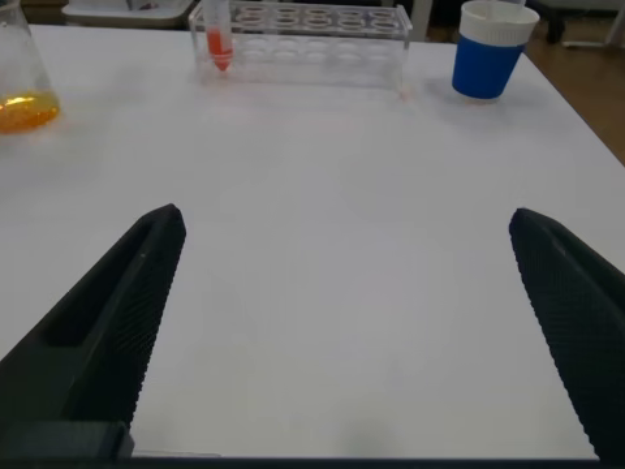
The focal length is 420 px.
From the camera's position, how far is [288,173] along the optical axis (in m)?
0.379

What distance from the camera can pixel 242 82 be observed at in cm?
50.9

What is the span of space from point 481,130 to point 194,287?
1.100 ft

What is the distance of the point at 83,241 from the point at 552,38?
10.529 ft

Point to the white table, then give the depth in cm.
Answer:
(333, 194), 36.0 cm

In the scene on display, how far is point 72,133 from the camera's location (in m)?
0.417

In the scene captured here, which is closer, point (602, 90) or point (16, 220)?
point (16, 220)

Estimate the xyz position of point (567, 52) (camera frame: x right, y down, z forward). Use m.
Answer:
(1.596, -1.137, 2.623)

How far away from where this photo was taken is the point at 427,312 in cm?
27.5

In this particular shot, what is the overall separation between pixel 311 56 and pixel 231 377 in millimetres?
389

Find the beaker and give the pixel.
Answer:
(9, 72)

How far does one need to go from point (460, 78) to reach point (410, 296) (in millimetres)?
315

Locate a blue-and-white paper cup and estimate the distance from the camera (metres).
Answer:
(488, 50), 0.444 metres

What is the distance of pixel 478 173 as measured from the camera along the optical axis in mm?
389

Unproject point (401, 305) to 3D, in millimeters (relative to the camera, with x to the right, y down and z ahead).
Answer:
(59, 47, 278)

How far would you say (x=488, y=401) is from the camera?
0.762 ft

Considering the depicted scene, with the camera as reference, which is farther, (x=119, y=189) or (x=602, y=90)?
(x=602, y=90)

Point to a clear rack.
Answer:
(306, 29)

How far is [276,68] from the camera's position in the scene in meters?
0.516

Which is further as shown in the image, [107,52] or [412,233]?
[107,52]

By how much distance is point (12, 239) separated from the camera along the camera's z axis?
1.014 feet
